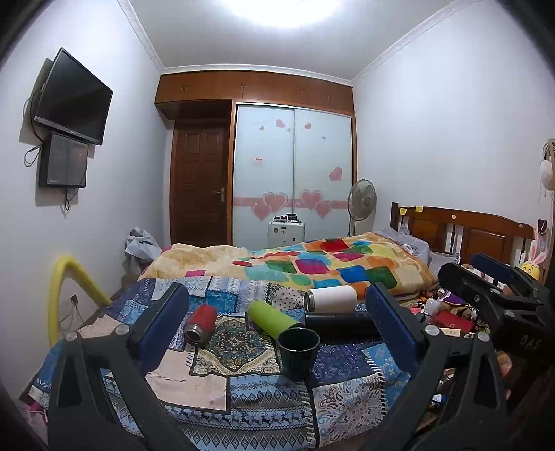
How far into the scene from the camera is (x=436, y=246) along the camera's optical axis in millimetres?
1275

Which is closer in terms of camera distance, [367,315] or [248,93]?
[367,315]

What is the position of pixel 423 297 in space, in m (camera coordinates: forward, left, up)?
(0.929, -0.800, -0.411)

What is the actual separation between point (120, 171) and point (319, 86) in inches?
98.97

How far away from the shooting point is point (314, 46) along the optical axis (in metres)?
1.69

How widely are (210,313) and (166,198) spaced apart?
2.77 meters

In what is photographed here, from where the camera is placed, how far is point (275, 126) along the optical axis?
2.36 m

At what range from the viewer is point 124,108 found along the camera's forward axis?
1353 mm

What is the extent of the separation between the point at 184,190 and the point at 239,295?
2.49 m

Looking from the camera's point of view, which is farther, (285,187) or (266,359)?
(285,187)

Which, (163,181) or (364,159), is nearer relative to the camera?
(364,159)

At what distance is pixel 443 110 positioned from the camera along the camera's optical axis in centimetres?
107.0

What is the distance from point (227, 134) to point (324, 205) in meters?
1.70

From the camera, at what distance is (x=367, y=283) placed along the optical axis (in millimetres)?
945

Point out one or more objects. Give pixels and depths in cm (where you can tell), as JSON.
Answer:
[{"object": "yellow tube", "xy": [54, 295]}, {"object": "fan", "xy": [363, 201], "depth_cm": 204.6}, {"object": "colourful duvet", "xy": [312, 264], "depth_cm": 110.1}, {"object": "dark green cup", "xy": [298, 352], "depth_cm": 28.4}, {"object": "black flask", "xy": [338, 326], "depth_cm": 42.9}, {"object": "red flask", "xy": [201, 323], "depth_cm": 41.7}]

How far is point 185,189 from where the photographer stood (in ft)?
9.21

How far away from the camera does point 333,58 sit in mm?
1891

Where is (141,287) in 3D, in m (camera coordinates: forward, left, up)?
(0.745, 0.583, -0.273)
